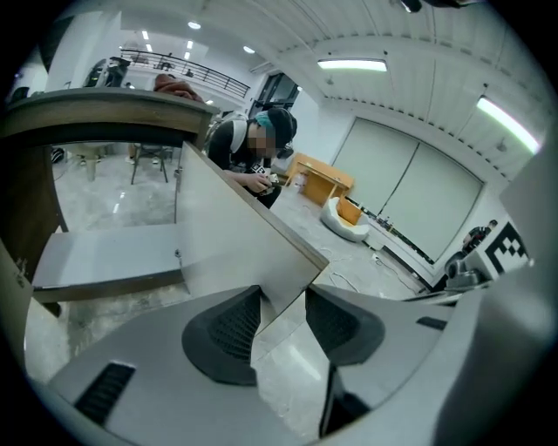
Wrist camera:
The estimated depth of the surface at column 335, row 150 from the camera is 3.236 m.
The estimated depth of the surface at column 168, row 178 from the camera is 1.311 m.
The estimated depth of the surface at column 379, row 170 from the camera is 2.643 m.
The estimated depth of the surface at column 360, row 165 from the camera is 2.925 m.
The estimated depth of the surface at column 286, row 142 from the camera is 0.634 m.
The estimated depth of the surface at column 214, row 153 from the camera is 0.653 m.
